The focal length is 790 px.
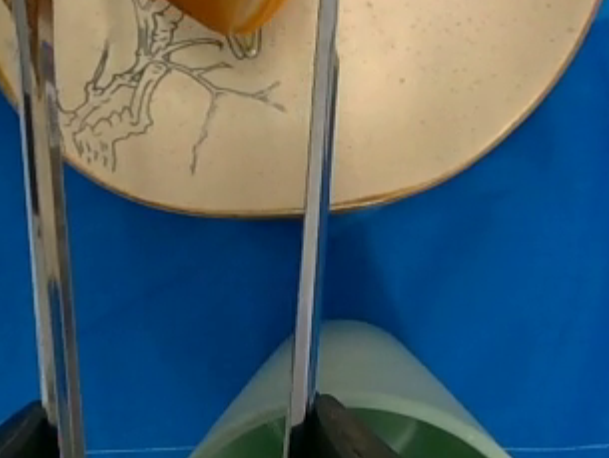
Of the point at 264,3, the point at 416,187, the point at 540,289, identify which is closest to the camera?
the point at 264,3

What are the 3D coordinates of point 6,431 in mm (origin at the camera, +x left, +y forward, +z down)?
(45, 113, 30)

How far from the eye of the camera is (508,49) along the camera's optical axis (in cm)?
24.7

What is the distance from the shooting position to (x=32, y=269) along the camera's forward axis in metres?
0.275

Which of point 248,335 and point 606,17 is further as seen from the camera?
point 248,335

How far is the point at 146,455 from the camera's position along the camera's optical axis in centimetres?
28.6

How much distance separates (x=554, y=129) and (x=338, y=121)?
69 millimetres

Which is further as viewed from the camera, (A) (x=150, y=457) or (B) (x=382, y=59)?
(A) (x=150, y=457)

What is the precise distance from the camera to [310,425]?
12.8cm

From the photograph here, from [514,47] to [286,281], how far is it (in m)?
0.102

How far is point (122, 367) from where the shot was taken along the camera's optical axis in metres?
0.282

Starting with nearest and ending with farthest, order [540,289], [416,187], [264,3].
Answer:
[264,3] → [416,187] → [540,289]

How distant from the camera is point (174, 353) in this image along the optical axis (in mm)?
281

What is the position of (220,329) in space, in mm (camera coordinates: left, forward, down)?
(30, 279, 36)

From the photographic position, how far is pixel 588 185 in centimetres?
26.7

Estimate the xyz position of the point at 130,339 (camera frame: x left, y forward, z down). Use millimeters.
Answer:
(63, 281, 40)

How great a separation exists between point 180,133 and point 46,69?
0.048 meters

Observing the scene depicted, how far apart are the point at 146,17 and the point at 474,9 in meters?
0.102

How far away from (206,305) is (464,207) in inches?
3.68

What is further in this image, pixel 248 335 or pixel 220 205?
pixel 248 335

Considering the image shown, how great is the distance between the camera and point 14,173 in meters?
0.274

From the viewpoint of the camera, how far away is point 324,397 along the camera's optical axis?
5.33 inches

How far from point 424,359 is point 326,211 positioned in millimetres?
64
